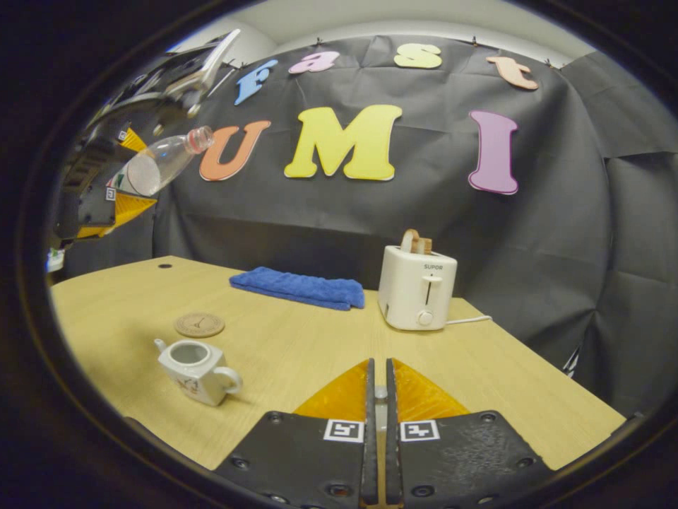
The depth at point (352, 355) is 32.6 centimetres.
By my estimate, the round cork coaster at (200, 324) is 34.6 centimetres from the camera.
From the viewpoint of this photo, the folded blue towel at (299, 288) is 62.9 centimetres away.
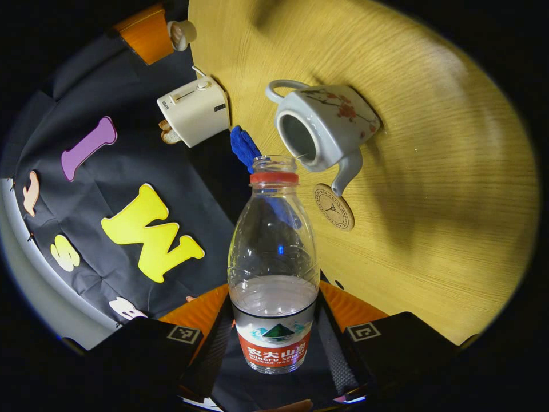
The depth at the table at (425, 171) is 10.7 centimetres.
By my estimate, the teapot at (323, 133) is 10.2 centimetres from the camera.
From the viewpoint of this photo, the bottle at (273, 269) is 8.9 centimetres away.
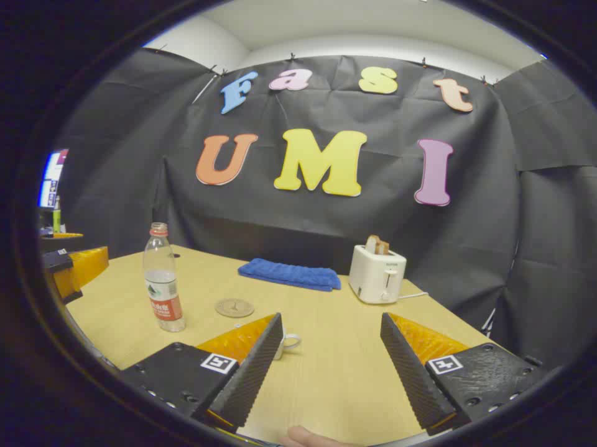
The depth at point (467, 259) is 61.7 centimetres.
By my estimate, the bottle at (163, 279) is 26.9 centimetres from the camera.
From the viewpoint of this photo, point (492, 248) is 56.7 centimetres away.
